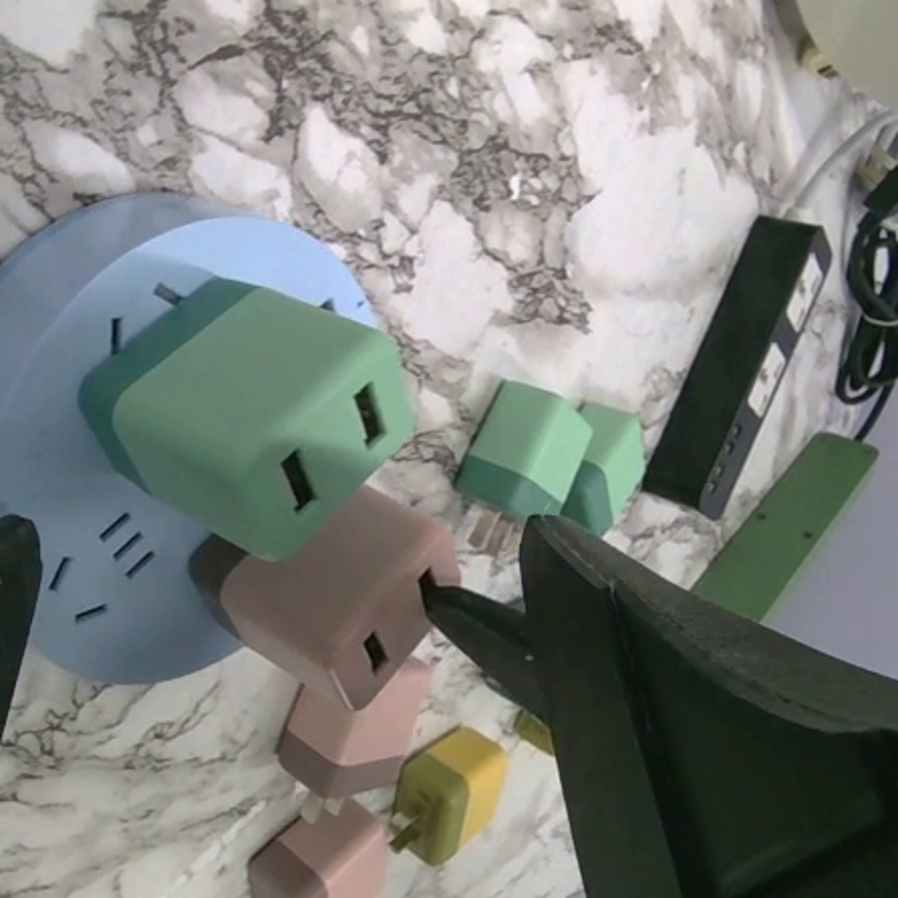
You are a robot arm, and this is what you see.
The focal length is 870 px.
<question>Which is the farther of the black power strip and the round blue socket from the gripper's fingertips?</question>
<answer>The black power strip.</answer>
<question>Imagine the robot picked up the green plug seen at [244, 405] and placed it at the black power strip. Would it have moved the object closer to the camera or farther from the camera?</question>
<answer>Farther.</answer>
<question>Relative to the round blue socket, which way is the green plug in the photo: right or left?</question>
<answer>Right.</answer>
